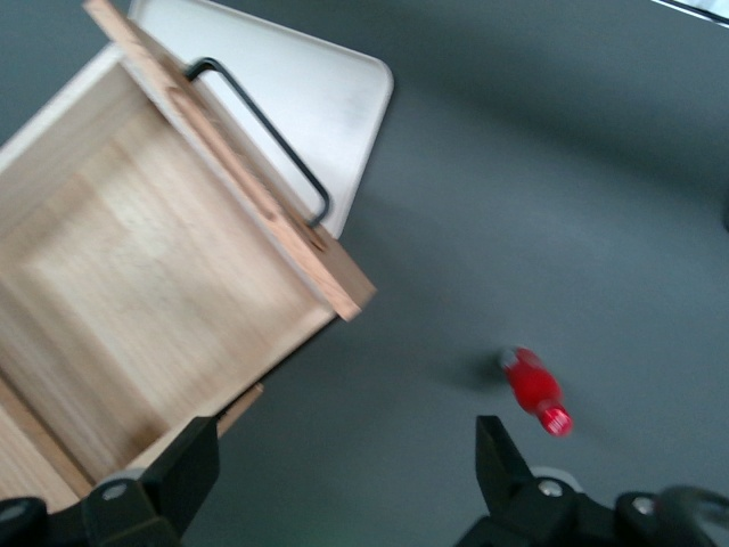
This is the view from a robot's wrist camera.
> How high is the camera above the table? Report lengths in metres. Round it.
0.62
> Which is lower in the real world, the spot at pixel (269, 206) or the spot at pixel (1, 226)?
spot at pixel (1, 226)
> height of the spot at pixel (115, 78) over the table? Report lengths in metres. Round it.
0.27
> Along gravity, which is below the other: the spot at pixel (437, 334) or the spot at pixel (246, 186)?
spot at pixel (437, 334)
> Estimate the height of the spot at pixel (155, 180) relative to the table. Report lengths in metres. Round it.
0.22
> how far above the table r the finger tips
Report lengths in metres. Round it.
0.47
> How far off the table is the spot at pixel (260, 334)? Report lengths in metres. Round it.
0.23
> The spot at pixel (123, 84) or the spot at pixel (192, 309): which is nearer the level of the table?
spot at pixel (192, 309)
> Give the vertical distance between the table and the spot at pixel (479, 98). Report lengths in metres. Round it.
0.00
